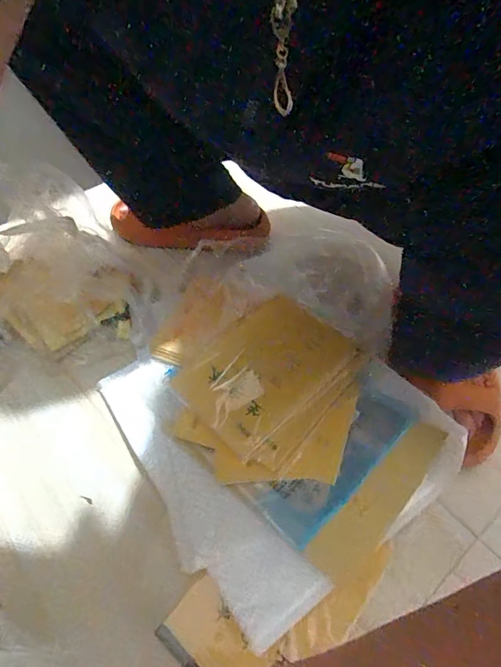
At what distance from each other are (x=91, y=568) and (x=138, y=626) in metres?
0.08

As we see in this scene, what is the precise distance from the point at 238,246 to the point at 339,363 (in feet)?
0.70

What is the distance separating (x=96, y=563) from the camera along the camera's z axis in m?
0.45

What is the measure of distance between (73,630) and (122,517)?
4.20 inches

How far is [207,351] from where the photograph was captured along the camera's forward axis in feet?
1.75

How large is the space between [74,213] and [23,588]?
0.46m

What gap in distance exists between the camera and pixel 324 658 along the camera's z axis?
0.697 feet

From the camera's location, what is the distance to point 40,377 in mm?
580

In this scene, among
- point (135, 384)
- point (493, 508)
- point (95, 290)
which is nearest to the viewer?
point (493, 508)

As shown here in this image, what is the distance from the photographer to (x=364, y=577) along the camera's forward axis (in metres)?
0.40

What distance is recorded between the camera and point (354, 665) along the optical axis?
0.20m

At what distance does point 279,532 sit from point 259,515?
0.084 feet

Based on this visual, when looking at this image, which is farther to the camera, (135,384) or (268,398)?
(135,384)

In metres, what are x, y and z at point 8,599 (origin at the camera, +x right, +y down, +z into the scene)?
(-0.239, 0.263, 0.428)

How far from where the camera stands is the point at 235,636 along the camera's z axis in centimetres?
38.4

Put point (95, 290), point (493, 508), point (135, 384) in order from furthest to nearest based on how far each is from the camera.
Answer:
point (95, 290) → point (135, 384) → point (493, 508)

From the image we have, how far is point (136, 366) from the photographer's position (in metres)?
0.58

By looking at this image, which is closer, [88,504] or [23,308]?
[88,504]

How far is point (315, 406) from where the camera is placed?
487 millimetres

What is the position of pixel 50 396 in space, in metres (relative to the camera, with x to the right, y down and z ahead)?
(-0.264, 0.083, 0.573)

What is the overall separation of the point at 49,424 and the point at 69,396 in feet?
0.14

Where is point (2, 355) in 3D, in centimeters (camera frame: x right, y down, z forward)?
(-33.3, 2.9, 58.2)

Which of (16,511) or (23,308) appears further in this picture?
(23,308)
